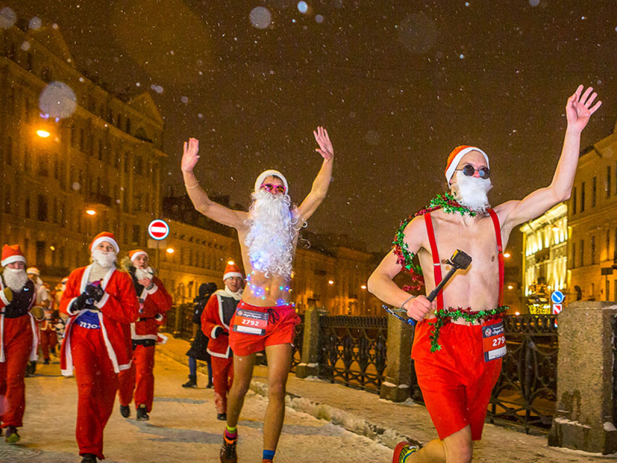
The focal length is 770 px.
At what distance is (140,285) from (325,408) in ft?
8.37

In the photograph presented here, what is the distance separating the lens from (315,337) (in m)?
12.7

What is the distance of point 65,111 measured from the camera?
54324 mm

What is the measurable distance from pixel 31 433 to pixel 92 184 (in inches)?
2173

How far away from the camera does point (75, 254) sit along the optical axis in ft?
188

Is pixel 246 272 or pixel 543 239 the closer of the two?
pixel 246 272

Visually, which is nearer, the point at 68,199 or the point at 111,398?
the point at 111,398

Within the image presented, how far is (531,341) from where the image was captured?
7.28 m

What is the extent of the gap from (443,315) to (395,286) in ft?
0.90

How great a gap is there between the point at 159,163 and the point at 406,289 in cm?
7099

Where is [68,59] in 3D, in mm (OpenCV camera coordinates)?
(-17388, -12487, 55920)

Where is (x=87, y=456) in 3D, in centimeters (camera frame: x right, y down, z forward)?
(-157, 160, 548)

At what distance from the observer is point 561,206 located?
64.3 m

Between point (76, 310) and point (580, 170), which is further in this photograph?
point (580, 170)

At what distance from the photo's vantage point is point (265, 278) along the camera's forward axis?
561 cm

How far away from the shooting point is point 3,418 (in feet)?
22.1

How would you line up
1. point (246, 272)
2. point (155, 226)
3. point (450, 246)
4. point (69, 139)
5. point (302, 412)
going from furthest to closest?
point (69, 139) → point (155, 226) → point (302, 412) → point (246, 272) → point (450, 246)

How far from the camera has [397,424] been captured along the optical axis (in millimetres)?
7459

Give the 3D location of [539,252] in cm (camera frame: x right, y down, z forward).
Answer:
(2166, 193, 7170)

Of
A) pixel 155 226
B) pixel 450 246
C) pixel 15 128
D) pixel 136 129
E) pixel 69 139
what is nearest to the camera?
pixel 450 246

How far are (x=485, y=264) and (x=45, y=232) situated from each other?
52.0 m

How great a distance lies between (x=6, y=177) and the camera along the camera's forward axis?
4583 centimetres

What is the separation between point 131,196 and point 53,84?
1654 cm
